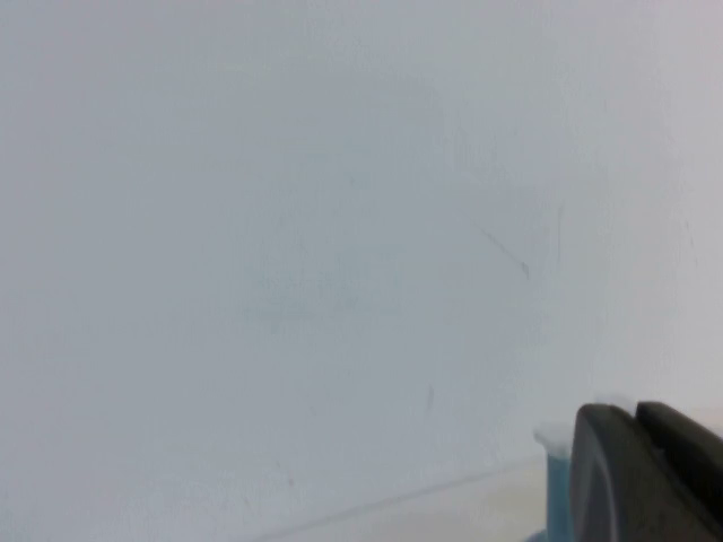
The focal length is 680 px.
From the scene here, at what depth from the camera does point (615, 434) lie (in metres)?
0.10

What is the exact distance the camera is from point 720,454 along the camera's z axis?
91mm

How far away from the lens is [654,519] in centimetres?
7.6

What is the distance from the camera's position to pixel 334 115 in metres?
0.49

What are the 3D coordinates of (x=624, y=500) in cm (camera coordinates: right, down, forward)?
(3.1, 2.6, 8.1)

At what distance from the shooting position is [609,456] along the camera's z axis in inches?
3.61

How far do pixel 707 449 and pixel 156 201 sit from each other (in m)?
0.42

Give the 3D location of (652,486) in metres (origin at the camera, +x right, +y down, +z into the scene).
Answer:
(0.036, 0.025, 0.083)

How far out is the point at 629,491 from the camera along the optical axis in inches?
3.23

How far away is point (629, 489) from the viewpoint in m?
0.08

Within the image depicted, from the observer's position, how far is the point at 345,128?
1.606ft

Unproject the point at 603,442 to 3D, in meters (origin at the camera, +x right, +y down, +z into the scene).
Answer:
(0.034, 0.023, 0.096)

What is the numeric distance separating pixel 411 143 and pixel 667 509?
17.61 inches

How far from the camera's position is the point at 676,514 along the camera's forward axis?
77 millimetres
